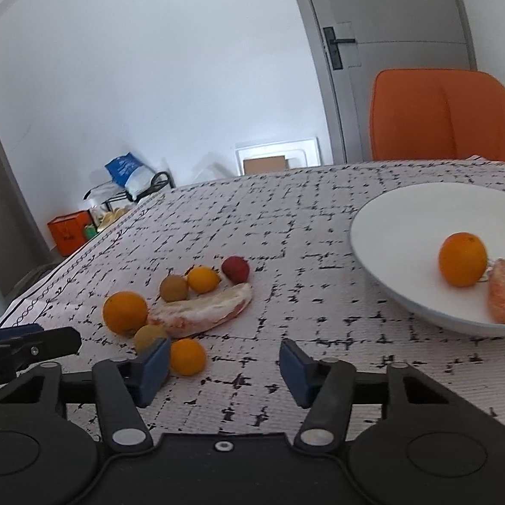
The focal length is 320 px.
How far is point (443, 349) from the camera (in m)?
0.16
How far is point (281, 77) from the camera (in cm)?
142.2
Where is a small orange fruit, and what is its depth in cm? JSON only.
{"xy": [463, 261], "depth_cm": 17.7}
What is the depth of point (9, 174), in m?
2.14
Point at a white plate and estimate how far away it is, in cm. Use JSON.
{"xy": [399, 232], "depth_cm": 24.8}
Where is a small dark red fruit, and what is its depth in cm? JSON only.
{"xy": [235, 266], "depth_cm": 27.3}
